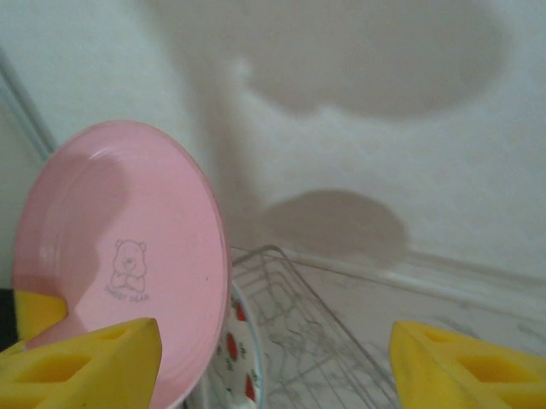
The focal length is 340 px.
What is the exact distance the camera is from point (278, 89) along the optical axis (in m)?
0.455

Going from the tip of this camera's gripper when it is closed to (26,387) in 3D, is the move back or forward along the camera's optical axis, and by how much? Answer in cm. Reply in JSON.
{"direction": "back", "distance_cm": 3.4}

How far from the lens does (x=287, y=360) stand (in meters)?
0.544

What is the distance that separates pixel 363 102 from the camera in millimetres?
422

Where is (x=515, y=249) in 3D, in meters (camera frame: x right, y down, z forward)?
(0.348, 0.060, 0.476)

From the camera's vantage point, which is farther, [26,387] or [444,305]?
[444,305]

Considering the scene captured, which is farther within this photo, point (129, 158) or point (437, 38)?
point (437, 38)

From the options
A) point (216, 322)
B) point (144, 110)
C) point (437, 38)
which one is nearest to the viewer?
point (216, 322)

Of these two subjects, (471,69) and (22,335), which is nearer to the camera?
(22,335)

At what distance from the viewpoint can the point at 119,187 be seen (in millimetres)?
246

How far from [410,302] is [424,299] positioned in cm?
2.6

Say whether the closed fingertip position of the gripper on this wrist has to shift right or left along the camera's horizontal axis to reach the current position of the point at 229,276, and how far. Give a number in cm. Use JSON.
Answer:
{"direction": "left", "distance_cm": 2.5}

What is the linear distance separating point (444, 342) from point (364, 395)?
0.492m

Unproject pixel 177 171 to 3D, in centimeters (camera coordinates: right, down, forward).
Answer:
(-6.1, -2.3, 21.6)

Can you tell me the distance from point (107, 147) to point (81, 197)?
49 mm

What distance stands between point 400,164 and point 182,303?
1.171 feet

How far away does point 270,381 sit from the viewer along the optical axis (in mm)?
520

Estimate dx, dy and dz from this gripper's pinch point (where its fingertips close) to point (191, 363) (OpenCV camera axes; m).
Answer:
(-0.049, 0.057, 0.105)

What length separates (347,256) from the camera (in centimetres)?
62.2

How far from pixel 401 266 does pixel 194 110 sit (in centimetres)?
43.9

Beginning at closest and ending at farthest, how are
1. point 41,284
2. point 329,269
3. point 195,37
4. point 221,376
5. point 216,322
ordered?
point 216,322 < point 41,284 < point 195,37 < point 221,376 < point 329,269

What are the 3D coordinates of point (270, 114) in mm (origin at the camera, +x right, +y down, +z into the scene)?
(-4, -134, 486)

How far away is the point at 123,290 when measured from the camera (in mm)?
247

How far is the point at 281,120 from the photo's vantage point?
48.6 centimetres

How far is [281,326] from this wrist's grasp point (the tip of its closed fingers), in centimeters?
52.7

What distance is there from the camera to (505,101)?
1.181 feet

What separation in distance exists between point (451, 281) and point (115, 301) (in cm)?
52.8
